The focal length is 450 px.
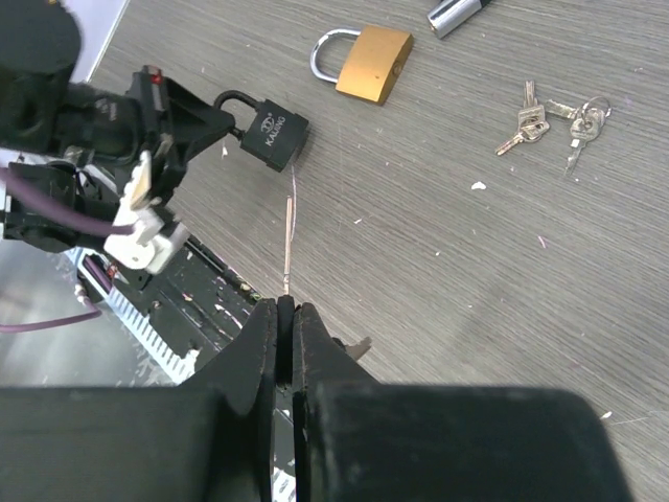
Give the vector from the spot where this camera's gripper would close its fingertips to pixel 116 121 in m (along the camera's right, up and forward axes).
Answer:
(-0.138, 0.111, 0.159)

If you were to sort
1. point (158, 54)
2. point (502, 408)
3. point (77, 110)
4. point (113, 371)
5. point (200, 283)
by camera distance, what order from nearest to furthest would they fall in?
point (502, 408)
point (77, 110)
point (200, 283)
point (113, 371)
point (158, 54)

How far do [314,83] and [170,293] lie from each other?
0.916 feet

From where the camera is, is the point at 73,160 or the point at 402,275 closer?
the point at 73,160

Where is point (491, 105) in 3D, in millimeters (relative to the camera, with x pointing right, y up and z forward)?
(127, 119, 381)

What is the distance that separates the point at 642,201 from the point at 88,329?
0.59m

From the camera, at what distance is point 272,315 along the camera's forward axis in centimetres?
12.3

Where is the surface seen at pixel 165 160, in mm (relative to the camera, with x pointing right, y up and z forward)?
(-123, 66, 320)

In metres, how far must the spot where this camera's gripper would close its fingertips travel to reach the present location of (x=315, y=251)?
0.28

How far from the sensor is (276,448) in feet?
0.30

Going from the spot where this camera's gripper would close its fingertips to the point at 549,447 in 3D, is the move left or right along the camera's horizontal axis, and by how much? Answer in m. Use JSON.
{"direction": "right", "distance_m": 0.032}

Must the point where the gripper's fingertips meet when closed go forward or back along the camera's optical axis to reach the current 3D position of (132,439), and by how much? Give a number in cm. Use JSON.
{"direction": "back", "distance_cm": 11.8}

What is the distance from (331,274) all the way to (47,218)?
296mm

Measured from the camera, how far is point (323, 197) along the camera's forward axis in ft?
1.44

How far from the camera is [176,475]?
0.098 ft

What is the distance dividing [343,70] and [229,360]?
0.39 meters

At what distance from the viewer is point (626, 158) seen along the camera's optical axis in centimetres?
33.3

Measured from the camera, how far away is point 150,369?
1.640 feet

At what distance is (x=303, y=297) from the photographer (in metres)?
0.43

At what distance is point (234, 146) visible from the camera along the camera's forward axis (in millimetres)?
500

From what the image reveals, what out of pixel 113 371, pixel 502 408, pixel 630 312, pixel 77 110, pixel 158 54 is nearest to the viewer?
pixel 502 408

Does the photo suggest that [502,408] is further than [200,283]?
No

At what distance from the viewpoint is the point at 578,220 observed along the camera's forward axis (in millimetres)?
340

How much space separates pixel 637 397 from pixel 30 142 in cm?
42.8

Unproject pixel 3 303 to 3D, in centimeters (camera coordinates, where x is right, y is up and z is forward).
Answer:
(-52.5, -8.4, 66.6)

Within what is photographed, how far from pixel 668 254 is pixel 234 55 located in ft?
1.50

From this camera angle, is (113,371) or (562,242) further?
(113,371)
